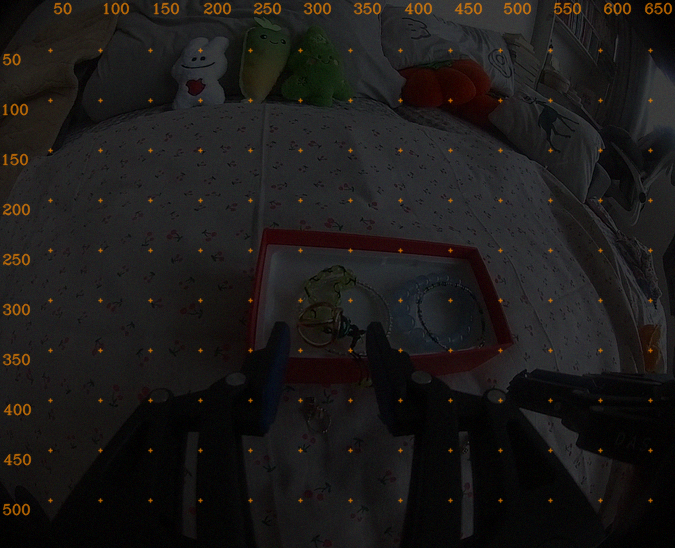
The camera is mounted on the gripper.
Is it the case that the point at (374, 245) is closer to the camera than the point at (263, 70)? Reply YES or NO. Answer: YES
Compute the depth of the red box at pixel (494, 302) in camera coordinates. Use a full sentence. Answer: Looking through the camera, the red box at pixel (494, 302) is about 16.9 cm away.
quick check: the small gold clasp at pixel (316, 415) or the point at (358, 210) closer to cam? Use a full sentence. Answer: Between the small gold clasp at pixel (316, 415) and the point at (358, 210), the one that comes first in depth is the small gold clasp at pixel (316, 415).
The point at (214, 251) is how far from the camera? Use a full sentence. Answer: Along the camera's viewing axis, the point at (214, 251) is 21.5 cm out.
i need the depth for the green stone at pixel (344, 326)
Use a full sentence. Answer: The camera is separated from the green stone at pixel (344, 326) by 14.9 cm.
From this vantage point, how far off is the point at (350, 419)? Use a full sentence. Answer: The z-distance from the camera to the point at (350, 419) is 15.2 cm.
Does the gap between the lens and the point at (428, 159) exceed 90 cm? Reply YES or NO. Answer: NO
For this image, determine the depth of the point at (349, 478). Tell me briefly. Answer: The point at (349, 478) sits 12.5 cm from the camera.
